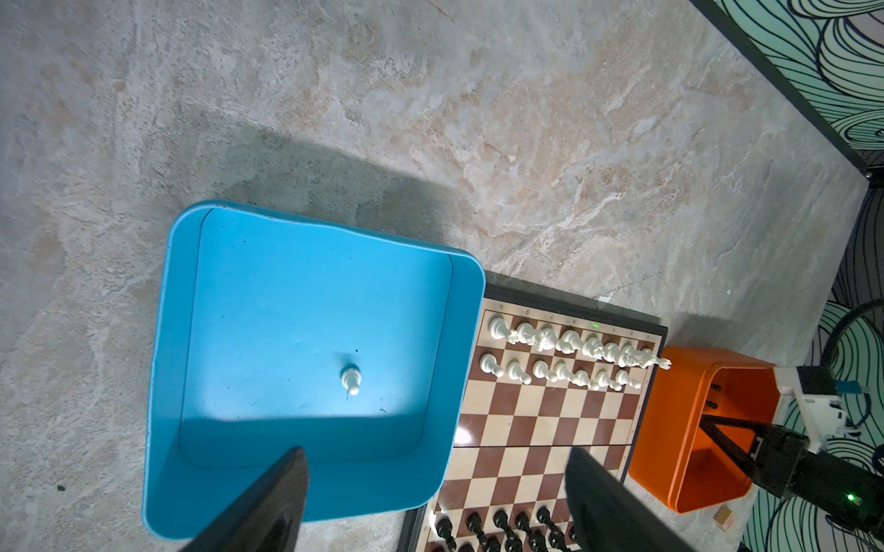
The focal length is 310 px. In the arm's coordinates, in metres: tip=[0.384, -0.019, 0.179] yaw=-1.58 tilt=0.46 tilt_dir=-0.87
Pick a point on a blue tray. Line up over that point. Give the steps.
Blue tray: at (293, 297)
Going straight down, the gripper lands at: (358, 316)
Error right in the image ≈ -0.046 m
Error up in the image ≈ 0.019 m
Image right, in the arm's axes = (cos(yaw), sin(yaw)) = (cos(-1.58), sin(-1.58)) = (-0.009, -1.000)
Image up, in the arm's axes = (-sin(yaw), cos(yaw)) = (1.000, -0.009)
Move = error right * image right + error up * image up = -0.046 * (-0.009, -1.000) + 0.019 * (1.000, -0.009) = (0.019, 0.046) m
New position = tip + move = (0.384, -0.019) + (0.019, 0.046) = (0.403, 0.027) m
Length of the move = sqrt(0.019^2 + 0.046^2) = 0.050 m
Lined up before the move (within 0.02 m)? 0.050 >= 0.02, so no
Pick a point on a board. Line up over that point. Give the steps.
Board: at (523, 424)
Going straight down, the gripper lands at: (358, 316)
Error right in the image ≈ 0.158 m
Error up in the image ≈ -0.119 m
Image right, in the arm's axes = (cos(yaw), sin(yaw)) = (cos(-1.58), sin(-1.58)) = (-0.009, -1.000)
Image up, in the arm's axes = (-sin(yaw), cos(yaw)) = (1.000, -0.009)
Move = error right * image right + error up * image up = 0.158 * (-0.009, -1.000) + (-0.119) * (1.000, -0.009) = (-0.120, -0.157) m
New position = tip + move = (0.384, -0.019) + (-0.120, -0.157) = (0.264, -0.176) m
Length of the move = sqrt((-0.120)^2 + (-0.157)^2) = 0.198 m
Lined up before the move (within 0.02 m)? 0.198 >= 0.02, so no
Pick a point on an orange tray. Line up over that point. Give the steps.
Orange tray: at (683, 468)
Going straight down, the gripper lands at: (358, 316)
Error right in the image ≈ 0.364 m
Error up in the image ≈ -0.198 m
Image right, in the arm's axes = (cos(yaw), sin(yaw)) = (cos(-1.58), sin(-1.58)) = (-0.009, -1.000)
Image up, in the arm's axes = (-sin(yaw), cos(yaw)) = (1.000, -0.009)
Move = error right * image right + error up * image up = 0.364 * (-0.009, -1.000) + (-0.198) * (1.000, -0.009) = (-0.201, -0.362) m
New position = tip + move = (0.384, -0.019) + (-0.201, -0.362) = (0.183, -0.381) m
Length of the move = sqrt((-0.201)^2 + (-0.362)^2) = 0.414 m
Lined up before the move (within 0.02 m)? 0.414 >= 0.02, so no
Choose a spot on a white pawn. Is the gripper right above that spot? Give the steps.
White pawn: at (489, 366)
Going straight down, the gripper lands at: (358, 316)
Error right in the image ≈ 0.109 m
Error up in the image ≈ -0.048 m
Image right, in the arm's axes = (cos(yaw), sin(yaw)) = (cos(-1.58), sin(-1.58)) = (-0.009, -1.000)
Image up, in the arm's axes = (-sin(yaw), cos(yaw)) = (1.000, -0.009)
Move = error right * image right + error up * image up = 0.109 * (-0.009, -1.000) + (-0.048) * (1.000, -0.009) = (-0.049, -0.109) m
New position = tip + move = (0.384, -0.019) + (-0.049, -0.109) = (0.335, -0.128) m
Length of the move = sqrt((-0.049)^2 + (-0.109)^2) = 0.120 m
Lined up (within 0.02 m)? 0.120 >= 0.02, so no
